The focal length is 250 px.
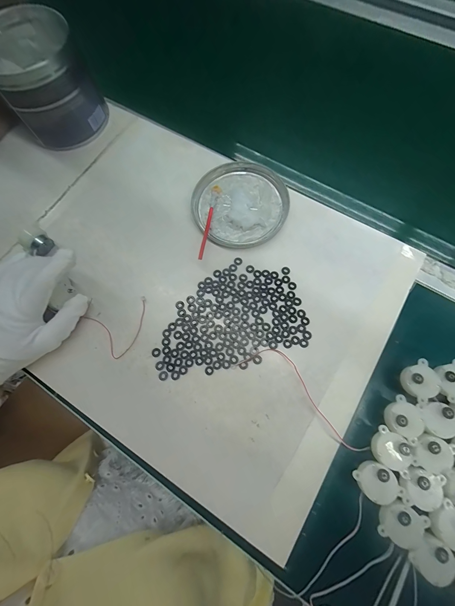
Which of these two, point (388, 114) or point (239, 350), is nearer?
point (239, 350)

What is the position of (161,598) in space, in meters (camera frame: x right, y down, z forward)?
(-0.052, 0.231, 0.195)

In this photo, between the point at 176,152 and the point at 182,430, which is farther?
the point at 176,152

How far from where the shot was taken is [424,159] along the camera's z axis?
2.274ft

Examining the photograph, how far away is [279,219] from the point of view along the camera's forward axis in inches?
13.46

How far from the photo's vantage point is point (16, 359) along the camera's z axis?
0.868 feet

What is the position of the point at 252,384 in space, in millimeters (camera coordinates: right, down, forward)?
(29, 92, 284)

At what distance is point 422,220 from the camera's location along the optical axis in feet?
2.52

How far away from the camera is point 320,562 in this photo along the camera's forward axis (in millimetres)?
232

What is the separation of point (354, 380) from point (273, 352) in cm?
9.5

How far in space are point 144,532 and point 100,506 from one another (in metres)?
0.05

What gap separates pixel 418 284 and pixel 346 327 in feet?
0.36

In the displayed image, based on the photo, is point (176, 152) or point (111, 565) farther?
point (176, 152)

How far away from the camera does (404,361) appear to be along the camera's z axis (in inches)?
11.19

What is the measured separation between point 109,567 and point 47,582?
4.2cm

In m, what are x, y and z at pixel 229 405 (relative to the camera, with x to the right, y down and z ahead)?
(0.002, 0.113, 0.278)

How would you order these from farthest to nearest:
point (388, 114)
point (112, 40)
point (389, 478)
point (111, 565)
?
point (388, 114) > point (112, 40) > point (389, 478) > point (111, 565)

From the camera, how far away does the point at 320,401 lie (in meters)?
0.28

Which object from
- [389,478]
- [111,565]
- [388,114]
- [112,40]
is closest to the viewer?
[111,565]

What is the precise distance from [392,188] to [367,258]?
59.1cm

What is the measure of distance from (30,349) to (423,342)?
0.44 m

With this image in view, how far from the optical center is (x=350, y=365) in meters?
0.29

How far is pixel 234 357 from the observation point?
29.2 cm
